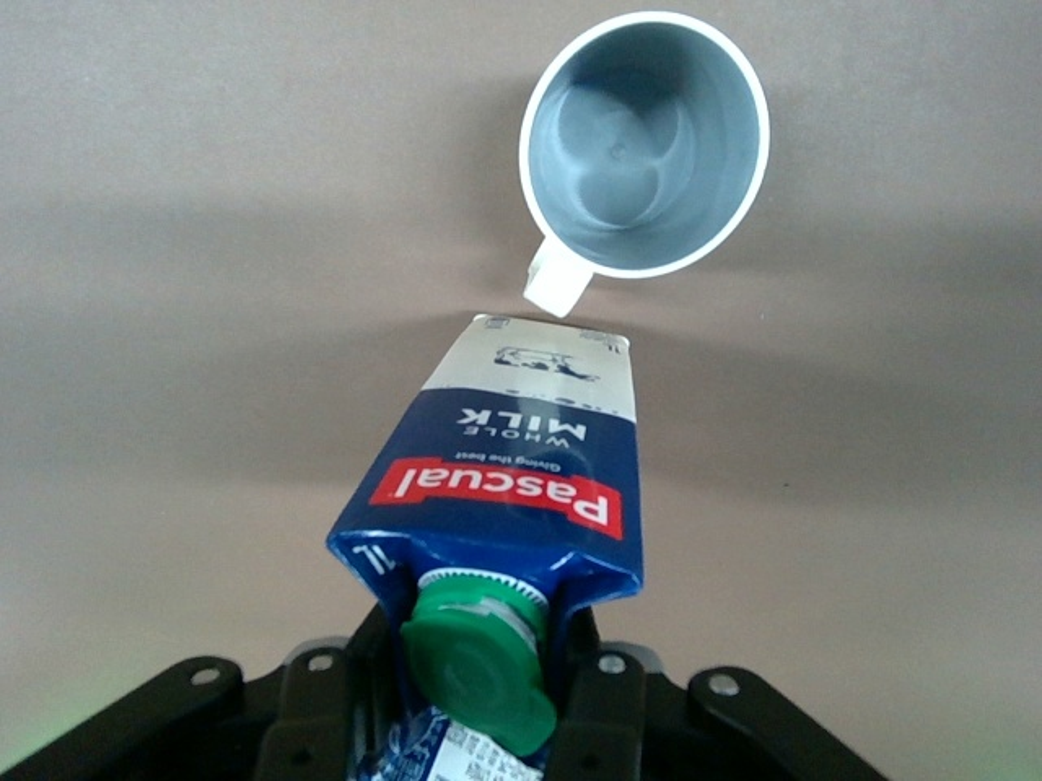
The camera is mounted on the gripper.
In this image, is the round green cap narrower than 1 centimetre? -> no
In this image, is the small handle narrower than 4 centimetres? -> yes
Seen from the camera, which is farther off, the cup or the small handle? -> the cup
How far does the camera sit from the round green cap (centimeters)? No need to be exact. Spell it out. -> twelve centimetres
